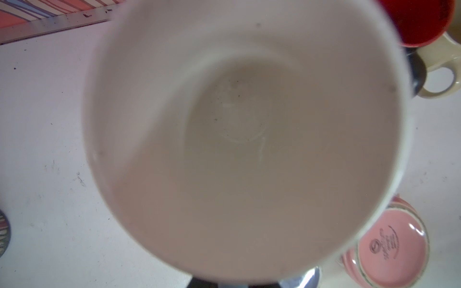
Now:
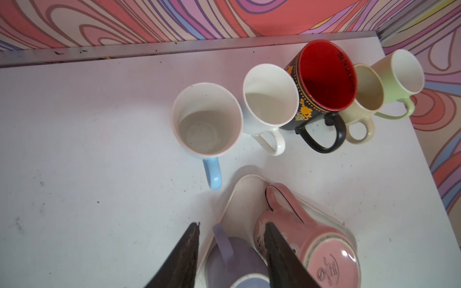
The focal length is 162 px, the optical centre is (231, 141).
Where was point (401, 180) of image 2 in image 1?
out of view
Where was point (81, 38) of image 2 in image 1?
out of view
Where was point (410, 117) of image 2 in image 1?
out of view
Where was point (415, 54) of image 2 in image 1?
out of view
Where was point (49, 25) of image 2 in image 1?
out of view
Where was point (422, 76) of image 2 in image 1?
out of view
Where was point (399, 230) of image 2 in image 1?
out of view
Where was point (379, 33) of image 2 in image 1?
out of view
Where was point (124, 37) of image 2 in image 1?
out of view
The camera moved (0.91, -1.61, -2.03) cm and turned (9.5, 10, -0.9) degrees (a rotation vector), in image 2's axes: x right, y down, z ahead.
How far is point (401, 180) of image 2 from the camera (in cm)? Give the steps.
In image 1: out of view, so can't triangulate
Depth by eye: about 38.5 cm
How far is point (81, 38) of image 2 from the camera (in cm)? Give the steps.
In image 1: out of view, so can't triangulate
Depth by eye: about 26.2 cm
